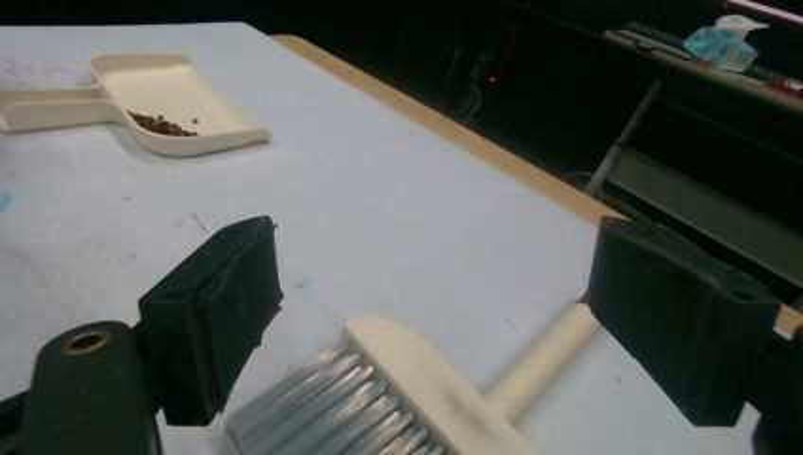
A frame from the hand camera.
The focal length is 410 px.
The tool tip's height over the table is 127 mm.
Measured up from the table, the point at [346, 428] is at 16 mm.
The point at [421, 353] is 24 mm above the table.
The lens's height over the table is 197 mm.
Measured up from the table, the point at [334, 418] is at 16 mm.
